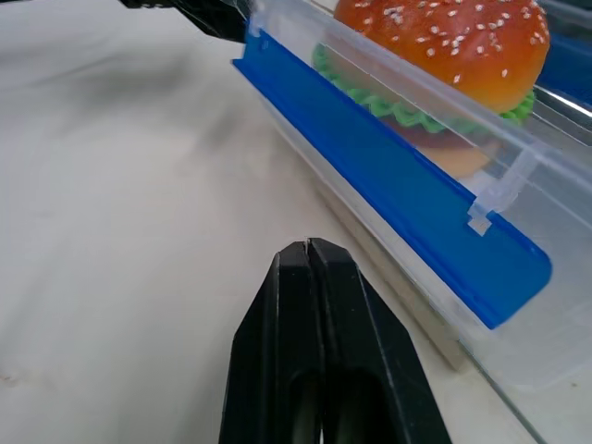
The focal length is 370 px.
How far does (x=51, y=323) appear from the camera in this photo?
0.151 metres

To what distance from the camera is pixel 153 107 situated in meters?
0.271

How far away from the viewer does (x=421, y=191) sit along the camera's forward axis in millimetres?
118

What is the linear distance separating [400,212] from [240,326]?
0.078 meters

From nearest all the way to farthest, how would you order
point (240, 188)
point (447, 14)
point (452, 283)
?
point (452, 283) → point (447, 14) → point (240, 188)

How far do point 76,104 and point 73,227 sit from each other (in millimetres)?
130

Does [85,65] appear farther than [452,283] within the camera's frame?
Yes

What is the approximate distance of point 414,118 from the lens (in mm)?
128

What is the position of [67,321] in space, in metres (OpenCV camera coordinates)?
(-0.094, 0.042, 0.152)

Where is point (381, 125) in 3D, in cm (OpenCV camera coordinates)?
(3.2, -3.4, 13.0)

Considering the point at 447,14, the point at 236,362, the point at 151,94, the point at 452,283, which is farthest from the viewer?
the point at 151,94

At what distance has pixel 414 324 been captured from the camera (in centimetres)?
15.7

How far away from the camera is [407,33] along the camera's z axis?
5.87 inches

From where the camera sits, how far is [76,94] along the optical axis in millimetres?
281

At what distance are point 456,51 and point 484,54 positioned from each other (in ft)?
0.038

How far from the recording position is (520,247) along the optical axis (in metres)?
0.096

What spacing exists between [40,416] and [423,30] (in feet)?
0.672

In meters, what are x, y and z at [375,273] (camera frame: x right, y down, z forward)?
(0.040, 0.025, 0.176)

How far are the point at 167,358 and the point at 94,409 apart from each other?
0.029m

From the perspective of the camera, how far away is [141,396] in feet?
0.436

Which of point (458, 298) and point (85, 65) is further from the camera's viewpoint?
point (85, 65)

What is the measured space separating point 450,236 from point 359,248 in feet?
0.255

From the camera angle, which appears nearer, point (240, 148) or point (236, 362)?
point (236, 362)
